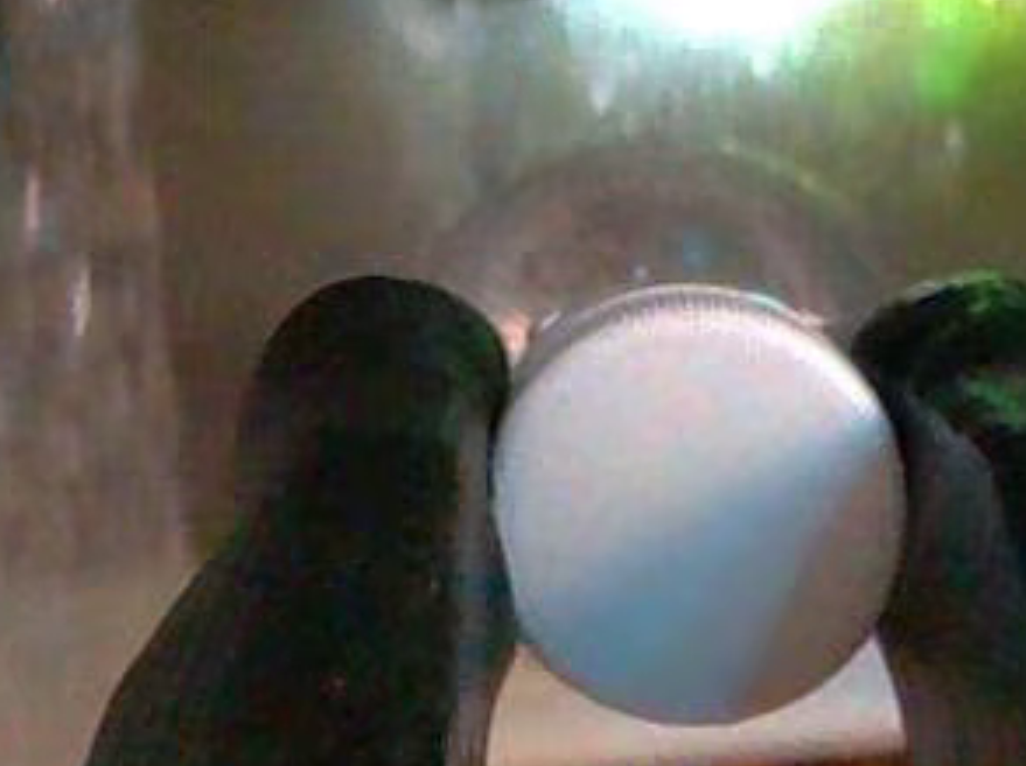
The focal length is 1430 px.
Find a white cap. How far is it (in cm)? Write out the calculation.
Pixel: (698, 484)
Endpoints: (698, 288), (698, 722)
Apparent size = 722 − 288 = 434 px
Physical size ≈ 2.7 cm
Depth = focal length × physical size / apparent size = 1430 × 2.7 / 434 = 8.9 cm
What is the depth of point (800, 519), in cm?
8.8
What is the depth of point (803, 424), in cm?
8.9
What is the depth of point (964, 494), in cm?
7.9
